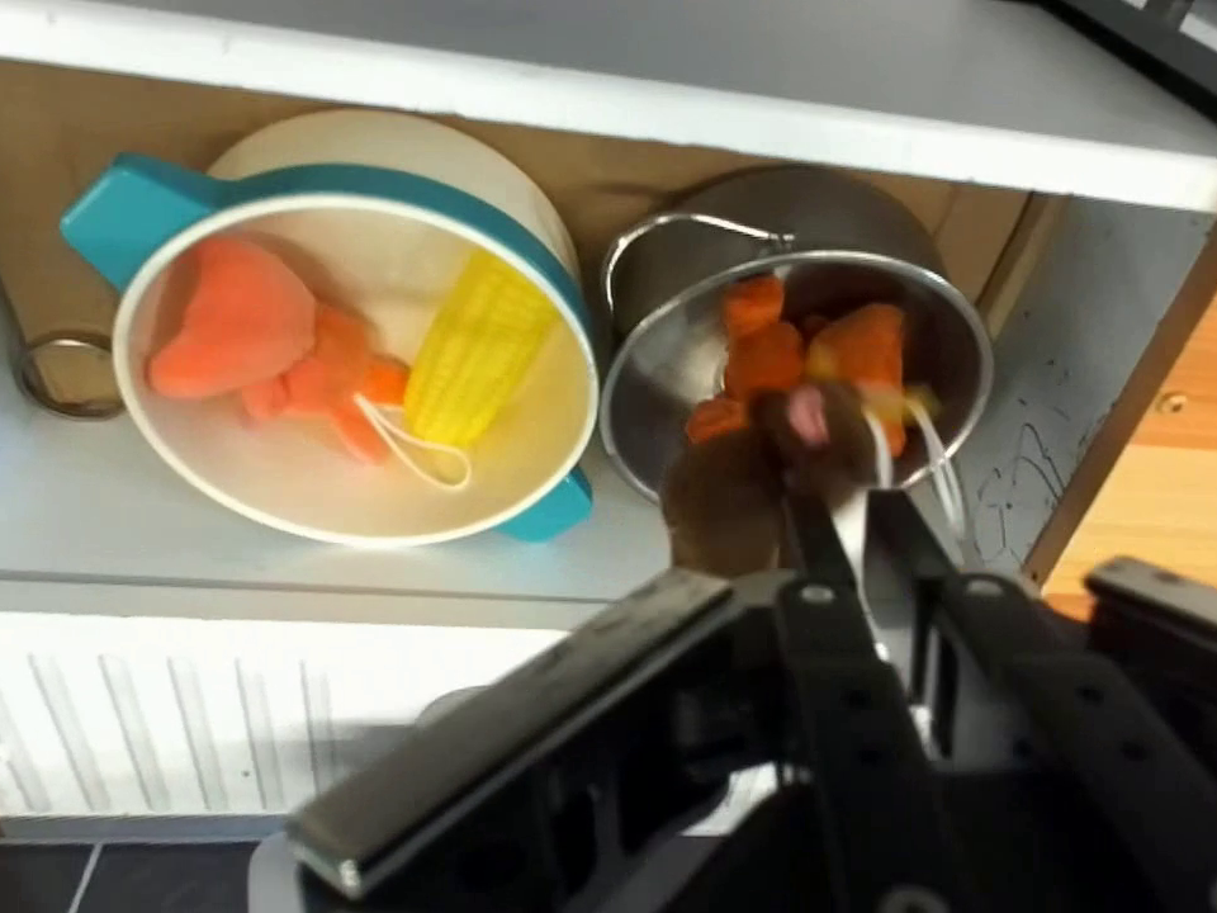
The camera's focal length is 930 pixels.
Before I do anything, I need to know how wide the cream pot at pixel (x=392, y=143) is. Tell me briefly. It's about 12.2 cm across.
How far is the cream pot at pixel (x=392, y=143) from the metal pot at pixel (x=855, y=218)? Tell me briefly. Approximately 13.0 cm.
